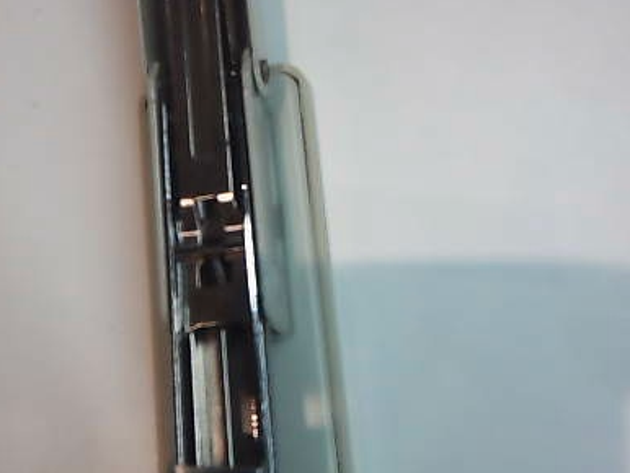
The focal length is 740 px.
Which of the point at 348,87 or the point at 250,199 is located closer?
the point at 250,199

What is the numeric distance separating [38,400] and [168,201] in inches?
2.24

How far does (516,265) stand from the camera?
0.150 meters

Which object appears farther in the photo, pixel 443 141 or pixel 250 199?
pixel 443 141

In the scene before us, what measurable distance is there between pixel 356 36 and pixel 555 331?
75 mm

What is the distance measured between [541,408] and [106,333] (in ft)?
0.292

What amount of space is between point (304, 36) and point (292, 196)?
37mm

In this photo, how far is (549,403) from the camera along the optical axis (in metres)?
0.143

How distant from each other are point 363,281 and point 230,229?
0.036 metres

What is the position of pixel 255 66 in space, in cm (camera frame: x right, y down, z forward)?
(-1.1, -3.1, 13.8)

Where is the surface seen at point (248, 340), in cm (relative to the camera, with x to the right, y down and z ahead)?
(-1.1, 1.7, 12.3)

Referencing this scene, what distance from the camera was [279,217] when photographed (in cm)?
15.3

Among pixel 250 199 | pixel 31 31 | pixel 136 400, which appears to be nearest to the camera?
pixel 250 199

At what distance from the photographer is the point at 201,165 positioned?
0.428 feet

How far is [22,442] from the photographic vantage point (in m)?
0.150

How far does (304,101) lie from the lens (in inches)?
6.37

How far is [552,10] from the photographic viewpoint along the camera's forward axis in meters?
0.163

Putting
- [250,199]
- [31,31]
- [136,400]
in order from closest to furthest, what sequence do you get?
[250,199] → [136,400] → [31,31]

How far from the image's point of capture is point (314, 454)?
14.3 cm

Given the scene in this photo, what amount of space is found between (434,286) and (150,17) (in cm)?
7.7

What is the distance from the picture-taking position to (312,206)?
15.6cm

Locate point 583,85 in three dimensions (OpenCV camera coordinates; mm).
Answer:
(55, -31, 158)
